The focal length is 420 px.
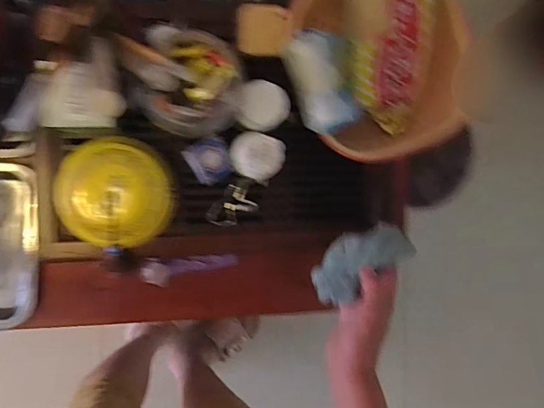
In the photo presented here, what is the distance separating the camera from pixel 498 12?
1.27 m

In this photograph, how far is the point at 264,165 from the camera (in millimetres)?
436

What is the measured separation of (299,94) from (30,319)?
44.7cm

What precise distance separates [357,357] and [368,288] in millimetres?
68

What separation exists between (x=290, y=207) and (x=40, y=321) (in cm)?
36.2

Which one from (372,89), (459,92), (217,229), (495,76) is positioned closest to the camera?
(372,89)

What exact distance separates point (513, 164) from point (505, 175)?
0.05 m

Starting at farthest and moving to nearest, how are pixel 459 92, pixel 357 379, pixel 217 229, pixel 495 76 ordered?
pixel 459 92
pixel 495 76
pixel 217 229
pixel 357 379

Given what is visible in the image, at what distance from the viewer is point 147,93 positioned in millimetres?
370

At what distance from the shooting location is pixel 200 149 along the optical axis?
439mm

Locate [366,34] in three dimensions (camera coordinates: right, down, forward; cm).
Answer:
(10.1, -18.2, 44.7)

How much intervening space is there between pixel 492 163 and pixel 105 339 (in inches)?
44.19

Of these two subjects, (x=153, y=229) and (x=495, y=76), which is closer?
(x=153, y=229)

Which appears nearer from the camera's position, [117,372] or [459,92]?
[117,372]

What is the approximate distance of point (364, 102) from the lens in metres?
0.49

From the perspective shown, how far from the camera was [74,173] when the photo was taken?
42.4 centimetres

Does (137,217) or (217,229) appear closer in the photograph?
(137,217)

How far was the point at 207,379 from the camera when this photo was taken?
89.2cm

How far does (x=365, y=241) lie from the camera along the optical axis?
0.50 meters

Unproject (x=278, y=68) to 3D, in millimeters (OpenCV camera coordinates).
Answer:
(7, -150, 455)

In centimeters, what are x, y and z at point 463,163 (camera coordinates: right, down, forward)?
(39.0, -8.6, 87.9)

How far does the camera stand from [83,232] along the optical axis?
0.42 meters

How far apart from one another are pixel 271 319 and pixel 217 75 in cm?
82.8
